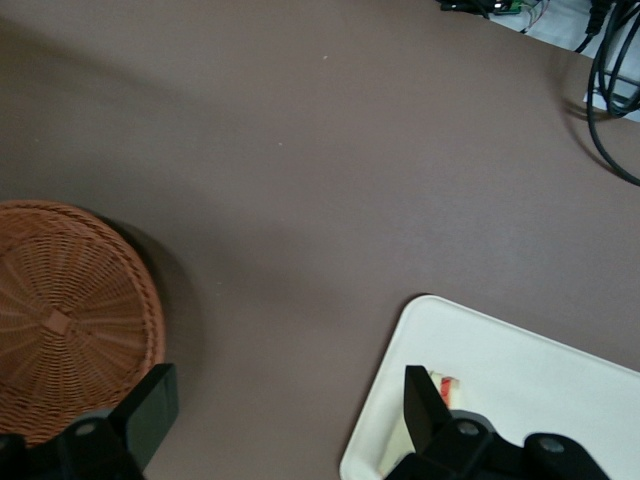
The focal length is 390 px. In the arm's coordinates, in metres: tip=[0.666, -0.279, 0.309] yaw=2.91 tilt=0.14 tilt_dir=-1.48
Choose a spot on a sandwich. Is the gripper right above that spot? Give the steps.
Sandwich: at (446, 384)
Going straight down, the gripper lands at: (322, 279)
Error right in the image ≈ 0.148 m
Error up in the image ≈ -0.126 m
Image right, in the arm's axes = (cos(yaw), sin(yaw)) = (cos(2.91), sin(2.91)) = (-0.973, 0.230)
Image up, in the arm's axes = (-sin(yaw), cos(yaw)) = (-0.230, -0.973)
Move = error right × image right + error up × image up = 0.148 × (-0.973, 0.230) + (-0.126) × (-0.230, -0.973) = (-0.115, 0.157) m
Goal = tip + move = (0.666, -0.279) + (-0.115, 0.157) = (0.551, -0.122) m
Length of the move = √((-0.115)² + 0.157²) = 0.195 m
Lined up (within 0.02 m)? 0.195 ≥ 0.02, so no
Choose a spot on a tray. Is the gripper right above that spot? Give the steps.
Tray: at (520, 375)
Going straight down, the gripper lands at: (322, 279)
Error right in the image ≈ 0.238 m
Error up in the image ≈ -0.117 m
Image right, in the arm's axes = (cos(yaw), sin(yaw)) = (cos(2.91), sin(2.91)) = (-0.973, 0.230)
Image up, in the arm's axes = (-sin(yaw), cos(yaw)) = (-0.230, -0.973)
Move = error right × image right + error up × image up = 0.238 × (-0.973, 0.230) + (-0.117) × (-0.230, -0.973) = (-0.205, 0.169) m
Goal = tip + move = (0.666, -0.279) + (-0.205, 0.169) = (0.461, -0.110) m
Length of the move = √((-0.205)² + 0.169²) = 0.266 m
Lined up (within 0.02 m)? 0.266 ≥ 0.02, so no
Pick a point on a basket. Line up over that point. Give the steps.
Basket: at (69, 310)
Going straight down, the gripper lands at: (322, 279)
Error right in the image ≈ -0.305 m
Error up in the image ≈ -0.035 m
Image right, in the arm's axes = (cos(yaw), sin(yaw)) = (cos(2.91), sin(2.91)) = (-0.973, 0.230)
Image up, in the arm's axes = (-sin(yaw), cos(yaw)) = (-0.230, -0.973)
Move = error right × image right + error up × image up = -0.305 × (-0.973, 0.230) + (-0.035) × (-0.230, -0.973) = (0.305, -0.036) m
Goal = tip + move = (0.666, -0.279) + (0.305, -0.036) = (0.971, -0.315) m
Length of the move = √(0.305² + (-0.036)²) = 0.307 m
Lined up before the move (within 0.02 m)? 0.307 ≥ 0.02, so no
